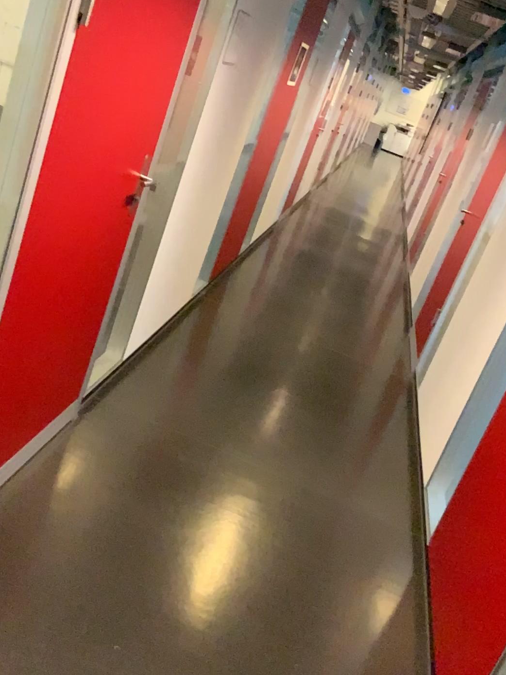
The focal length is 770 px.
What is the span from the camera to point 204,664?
2.18 meters

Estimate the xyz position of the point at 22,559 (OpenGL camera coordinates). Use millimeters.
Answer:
(-678, -651, -2296)

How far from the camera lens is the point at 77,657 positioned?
2041 millimetres

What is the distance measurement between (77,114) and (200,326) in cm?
270

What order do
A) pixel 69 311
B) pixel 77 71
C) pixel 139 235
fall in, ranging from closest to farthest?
pixel 77 71
pixel 69 311
pixel 139 235

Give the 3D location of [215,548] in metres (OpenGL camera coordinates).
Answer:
(-0.13, -0.72, -2.69)

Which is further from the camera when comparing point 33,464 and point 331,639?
point 33,464

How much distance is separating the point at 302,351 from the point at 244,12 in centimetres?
210

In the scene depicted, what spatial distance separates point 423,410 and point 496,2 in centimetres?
229

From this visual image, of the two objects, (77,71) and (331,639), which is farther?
(331,639)

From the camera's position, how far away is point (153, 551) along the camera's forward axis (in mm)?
2555

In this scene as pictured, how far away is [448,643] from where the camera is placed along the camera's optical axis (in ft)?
7.52

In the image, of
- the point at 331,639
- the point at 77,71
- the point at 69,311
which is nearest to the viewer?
the point at 77,71

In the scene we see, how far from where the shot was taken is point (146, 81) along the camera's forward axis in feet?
7.90

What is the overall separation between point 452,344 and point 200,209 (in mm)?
1517

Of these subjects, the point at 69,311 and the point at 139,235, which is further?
the point at 139,235

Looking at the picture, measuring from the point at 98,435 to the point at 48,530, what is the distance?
670 mm

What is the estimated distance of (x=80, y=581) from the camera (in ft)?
7.56

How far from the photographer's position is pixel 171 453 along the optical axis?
317cm

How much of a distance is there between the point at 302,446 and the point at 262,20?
2.06 m

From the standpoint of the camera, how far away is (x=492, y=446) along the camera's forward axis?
2619 mm

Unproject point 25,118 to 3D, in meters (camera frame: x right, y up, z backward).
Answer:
(-0.53, 0.51, -1.77)

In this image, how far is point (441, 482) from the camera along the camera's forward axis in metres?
3.07
